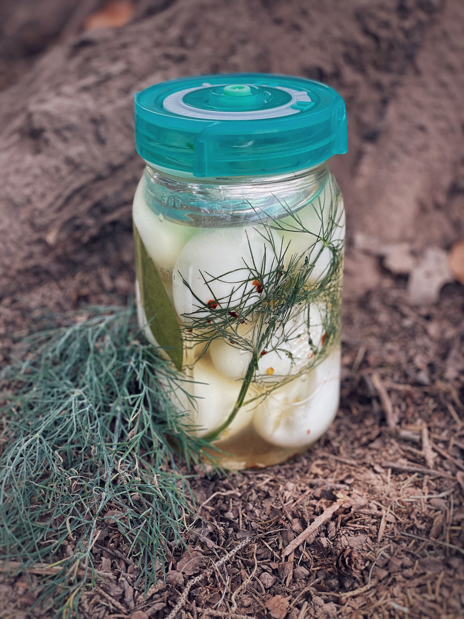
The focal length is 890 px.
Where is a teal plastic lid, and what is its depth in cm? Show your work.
Position in the image: (239, 125)
Edges: (135, 125), (345, 123)
Span in pixels = √((345 - 135)² + (125 - 123)²) = 210 px
True span ≈ 8.9 cm
Depth = focal length × true span / span in pixels = 890 × 8.9 / 210 = 37.7 cm
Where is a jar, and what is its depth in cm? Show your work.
Position in the image: (241, 256)
Edges: (229, 76), (256, 466)
Span in pixels = √((256 - 229)² + (466 - 76)²) = 391 px
True span ≈ 17.4 cm
Depth = focal length × true span / span in pixels = 890 × 17.4 / 391 = 39.6 cm
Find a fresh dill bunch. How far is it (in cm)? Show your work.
Position in the image: (273, 296)
Edges: (204, 437), (338, 188)
Span in pixels = √((338 - 204)² + (437 - 188)²) = 283 px
True span ≈ 12.7 cm
Depth = focal length × true span / span in pixels = 890 × 12.7 / 283 = 39.9 cm
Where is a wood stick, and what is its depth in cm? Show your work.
Position in the image: (414, 469)
Edges: (380, 463), (453, 476)
Span in pixels = √((453 - 380)² + (476 - 463)²) = 74 px
True span ≈ 3.6 cm
Depth = focal length × true span / span in pixels = 890 × 3.6 / 74 = 43.3 cm
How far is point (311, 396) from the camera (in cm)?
43.3
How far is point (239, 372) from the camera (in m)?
0.407
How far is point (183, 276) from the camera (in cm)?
38.9
